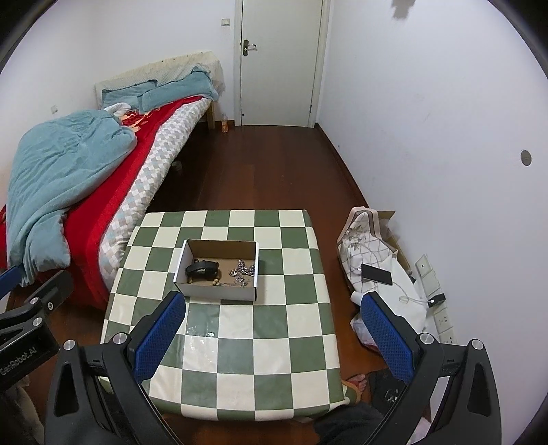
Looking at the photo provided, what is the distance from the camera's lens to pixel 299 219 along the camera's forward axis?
2.097 ft

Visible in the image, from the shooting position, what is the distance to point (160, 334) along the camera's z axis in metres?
0.078

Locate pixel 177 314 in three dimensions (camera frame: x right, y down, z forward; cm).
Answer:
(-5.0, 4.3, 9.7)

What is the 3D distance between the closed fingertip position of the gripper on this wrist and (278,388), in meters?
0.341

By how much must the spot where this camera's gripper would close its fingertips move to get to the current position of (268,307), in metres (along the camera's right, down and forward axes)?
(-0.011, 0.131, 0.326)

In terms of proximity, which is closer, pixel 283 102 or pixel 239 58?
pixel 239 58

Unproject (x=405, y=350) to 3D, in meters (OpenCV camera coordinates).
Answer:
(0.053, 0.047, 0.063)

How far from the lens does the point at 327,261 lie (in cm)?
106.9

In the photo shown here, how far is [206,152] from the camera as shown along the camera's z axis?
1751 millimetres

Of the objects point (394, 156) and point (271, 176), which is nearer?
point (394, 156)

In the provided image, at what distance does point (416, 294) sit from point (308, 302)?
1.798ft

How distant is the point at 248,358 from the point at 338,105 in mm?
1903

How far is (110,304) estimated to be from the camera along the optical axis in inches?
16.00

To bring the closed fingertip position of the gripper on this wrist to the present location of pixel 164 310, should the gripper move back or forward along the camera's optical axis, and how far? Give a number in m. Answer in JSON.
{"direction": "back", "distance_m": 0.042}

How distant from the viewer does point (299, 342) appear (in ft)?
1.322

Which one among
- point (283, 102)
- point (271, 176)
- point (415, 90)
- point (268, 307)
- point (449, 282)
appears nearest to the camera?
point (268, 307)

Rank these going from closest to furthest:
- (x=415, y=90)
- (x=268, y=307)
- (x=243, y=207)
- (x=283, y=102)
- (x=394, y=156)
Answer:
1. (x=268, y=307)
2. (x=415, y=90)
3. (x=394, y=156)
4. (x=243, y=207)
5. (x=283, y=102)

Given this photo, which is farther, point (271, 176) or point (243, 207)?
point (271, 176)

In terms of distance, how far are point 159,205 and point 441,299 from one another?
1.619m

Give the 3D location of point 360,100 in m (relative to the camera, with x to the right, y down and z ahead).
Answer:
(0.615, -0.926, 1.176)

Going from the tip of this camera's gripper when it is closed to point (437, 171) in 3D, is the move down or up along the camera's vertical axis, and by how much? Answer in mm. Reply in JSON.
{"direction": "up", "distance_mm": 283}

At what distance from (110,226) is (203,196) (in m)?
0.841

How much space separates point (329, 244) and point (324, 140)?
136.0 cm

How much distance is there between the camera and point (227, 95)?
6.181 ft

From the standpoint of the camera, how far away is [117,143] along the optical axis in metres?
0.720

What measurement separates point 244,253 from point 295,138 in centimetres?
184.0

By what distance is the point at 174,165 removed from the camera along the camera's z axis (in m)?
1.518
